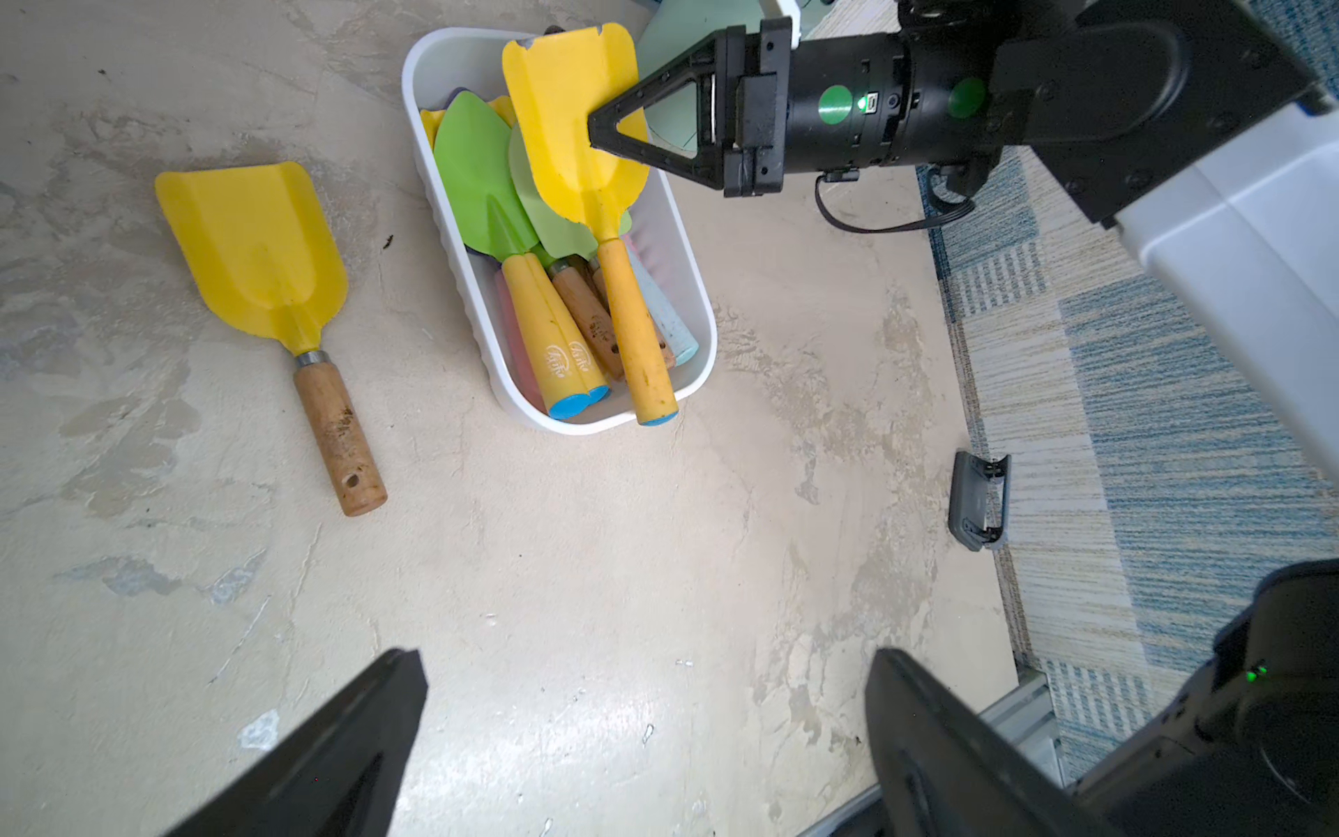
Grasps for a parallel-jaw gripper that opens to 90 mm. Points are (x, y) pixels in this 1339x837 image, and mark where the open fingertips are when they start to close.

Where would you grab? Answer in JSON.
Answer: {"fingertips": [[190, 315], [363, 278]]}

